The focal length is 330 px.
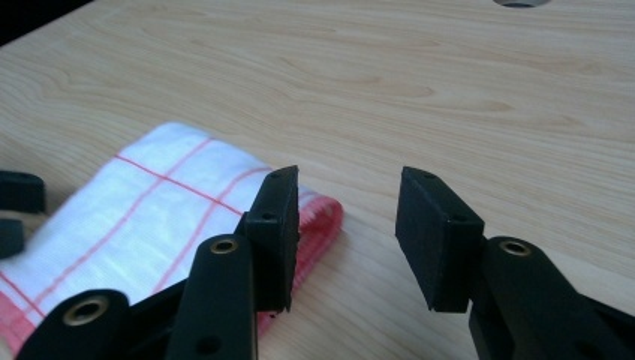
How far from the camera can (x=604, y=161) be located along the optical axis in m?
0.172

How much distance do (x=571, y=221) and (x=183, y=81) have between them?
0.299m

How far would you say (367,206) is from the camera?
0.178 meters

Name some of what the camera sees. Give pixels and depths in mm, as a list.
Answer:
- cloth (141, 225): 163 mm

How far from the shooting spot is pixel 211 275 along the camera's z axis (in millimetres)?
60

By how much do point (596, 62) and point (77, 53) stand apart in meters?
0.497

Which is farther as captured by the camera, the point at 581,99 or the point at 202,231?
the point at 581,99

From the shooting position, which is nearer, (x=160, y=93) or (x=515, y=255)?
(x=515, y=255)

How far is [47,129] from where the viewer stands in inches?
10.93

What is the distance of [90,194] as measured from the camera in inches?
7.19

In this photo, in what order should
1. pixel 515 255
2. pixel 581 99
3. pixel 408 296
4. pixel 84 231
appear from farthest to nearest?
pixel 581 99 → pixel 84 231 → pixel 408 296 → pixel 515 255

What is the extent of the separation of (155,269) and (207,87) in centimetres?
17.9

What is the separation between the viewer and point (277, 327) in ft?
0.474

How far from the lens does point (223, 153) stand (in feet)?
0.599

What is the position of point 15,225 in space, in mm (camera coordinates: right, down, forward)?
(-148, 22, 159)

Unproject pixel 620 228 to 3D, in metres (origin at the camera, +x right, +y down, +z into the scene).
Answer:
(0.140, 0.022, 0.148)

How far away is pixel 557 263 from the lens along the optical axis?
5.65 inches

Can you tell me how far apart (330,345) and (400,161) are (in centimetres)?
10.9
